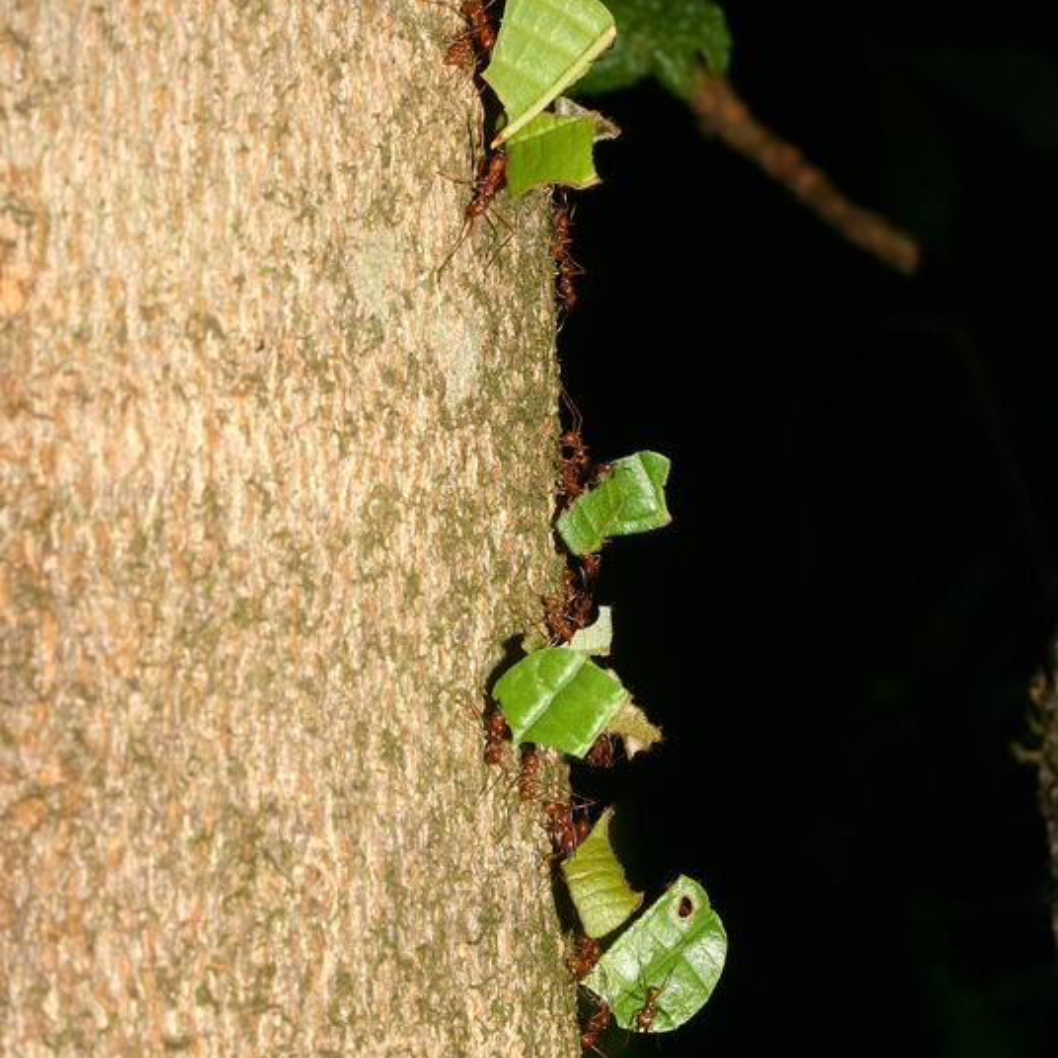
Which is nearest the camera out of the thin branch near (796, 172) and the leaf-cutter ant near (563, 253)? Format: JSON
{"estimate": "leaf-cutter ant"}
Estimate, in the real 3D scene, the distance from the leaf-cutter ant near (563, 253) to the thin branch near (796, 172). Report lengths in inches. Format: JSON
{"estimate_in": 4.0}
Which one is less deep in the scene, the surface at (689, 204) or the surface at (407, 295)? Format: JSON
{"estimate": "surface at (407, 295)"}
Tell me the distance from the viewpoint to the surface at (938, 999). Report lengths in inches. Format: JSON
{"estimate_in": 11.6}
depth from camera for the surface at (152, 974)
Report lengths in inches. Format: JSON
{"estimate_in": 4.2}
Checking: how far is the surface at (152, 974) from the surface at (407, 295), in inches? Format: JSON
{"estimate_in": 1.9}
